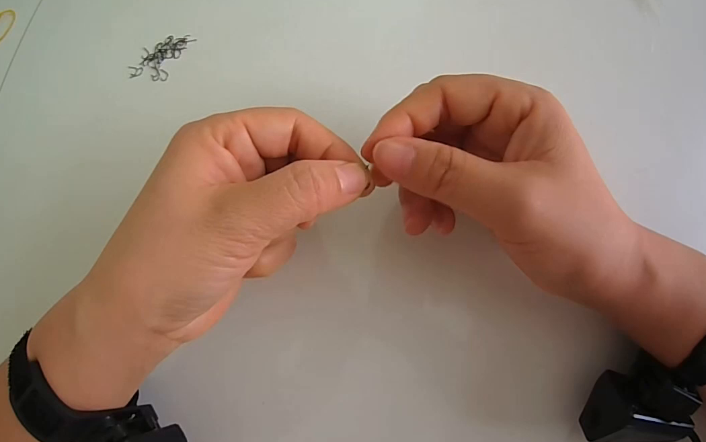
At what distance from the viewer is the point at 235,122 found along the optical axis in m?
0.147

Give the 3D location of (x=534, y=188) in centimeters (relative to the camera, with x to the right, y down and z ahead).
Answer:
(6.0, -1.1, 12.7)

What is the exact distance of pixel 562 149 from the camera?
134mm

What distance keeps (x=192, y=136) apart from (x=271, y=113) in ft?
0.104

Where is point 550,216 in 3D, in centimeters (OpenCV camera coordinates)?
(6.5, -0.1, 12.5)

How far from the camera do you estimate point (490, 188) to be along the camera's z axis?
13.1cm

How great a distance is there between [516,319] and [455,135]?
9.5 cm

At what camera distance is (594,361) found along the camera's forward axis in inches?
7.29

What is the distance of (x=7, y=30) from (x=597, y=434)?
1.806 ft

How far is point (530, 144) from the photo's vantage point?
139 mm

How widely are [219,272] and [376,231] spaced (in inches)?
3.73

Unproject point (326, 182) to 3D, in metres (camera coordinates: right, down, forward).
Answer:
(-0.009, -0.013, 0.136)

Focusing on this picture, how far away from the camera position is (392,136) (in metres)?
0.151

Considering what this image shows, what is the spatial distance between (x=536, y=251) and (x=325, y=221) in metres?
0.109

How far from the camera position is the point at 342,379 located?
192mm

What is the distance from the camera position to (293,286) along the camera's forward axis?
0.202 meters

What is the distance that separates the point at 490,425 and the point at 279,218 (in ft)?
0.493

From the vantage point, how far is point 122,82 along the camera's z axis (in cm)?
23.4
